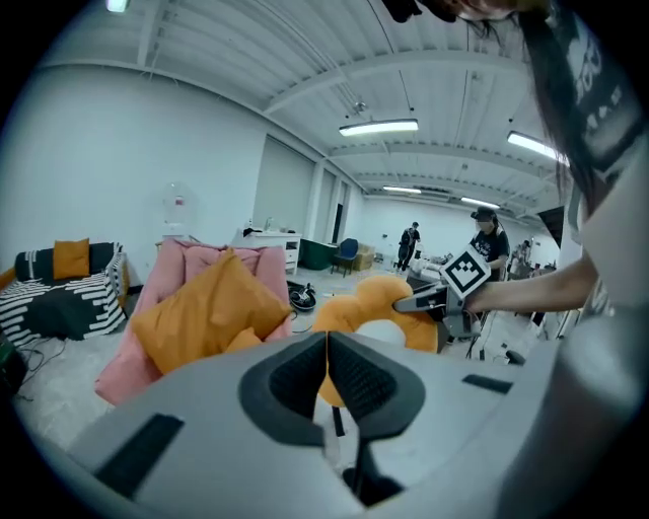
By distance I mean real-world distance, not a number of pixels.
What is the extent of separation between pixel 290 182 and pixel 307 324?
278.2cm

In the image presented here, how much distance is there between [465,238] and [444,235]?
2.091 ft

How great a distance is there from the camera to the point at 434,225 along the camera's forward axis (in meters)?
4.02

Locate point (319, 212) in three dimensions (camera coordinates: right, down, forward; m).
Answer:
(-0.135, -1.223, 4.040)

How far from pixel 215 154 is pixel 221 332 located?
2312mm

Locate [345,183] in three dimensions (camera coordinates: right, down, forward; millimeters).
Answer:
(666, -2396, 4660)

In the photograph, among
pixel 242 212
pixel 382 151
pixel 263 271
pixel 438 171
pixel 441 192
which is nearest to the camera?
pixel 263 271

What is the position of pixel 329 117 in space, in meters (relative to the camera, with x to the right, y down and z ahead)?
(0.070, -2.371, 2.026)

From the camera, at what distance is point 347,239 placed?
11.456 feet

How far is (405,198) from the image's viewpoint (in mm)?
4377

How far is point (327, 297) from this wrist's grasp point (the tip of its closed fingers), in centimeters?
210.8

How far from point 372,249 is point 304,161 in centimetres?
288.9

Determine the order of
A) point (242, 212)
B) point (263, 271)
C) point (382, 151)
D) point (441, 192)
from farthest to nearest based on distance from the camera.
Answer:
1. point (441, 192)
2. point (382, 151)
3. point (242, 212)
4. point (263, 271)

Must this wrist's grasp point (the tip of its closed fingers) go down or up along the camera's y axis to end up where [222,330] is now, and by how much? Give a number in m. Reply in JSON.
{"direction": "down", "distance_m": 0.189}

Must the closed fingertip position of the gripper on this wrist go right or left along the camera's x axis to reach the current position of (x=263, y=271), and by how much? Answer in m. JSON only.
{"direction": "left", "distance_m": 0.307}

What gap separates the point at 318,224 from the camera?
4116mm

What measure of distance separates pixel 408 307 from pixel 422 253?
1.28 meters

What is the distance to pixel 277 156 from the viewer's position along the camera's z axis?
99.74 inches

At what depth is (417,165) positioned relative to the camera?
9.961 ft

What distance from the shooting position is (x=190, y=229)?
1528mm

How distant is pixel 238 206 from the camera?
2.08m

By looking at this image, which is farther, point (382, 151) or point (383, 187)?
point (383, 187)

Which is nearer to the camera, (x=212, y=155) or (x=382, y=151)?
(x=212, y=155)

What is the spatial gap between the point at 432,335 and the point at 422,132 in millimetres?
3085

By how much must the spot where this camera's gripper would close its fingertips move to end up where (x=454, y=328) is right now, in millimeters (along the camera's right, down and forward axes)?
(232, 80, 105)

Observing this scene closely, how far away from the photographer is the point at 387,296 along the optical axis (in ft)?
0.98

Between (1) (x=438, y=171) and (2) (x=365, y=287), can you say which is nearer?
(2) (x=365, y=287)
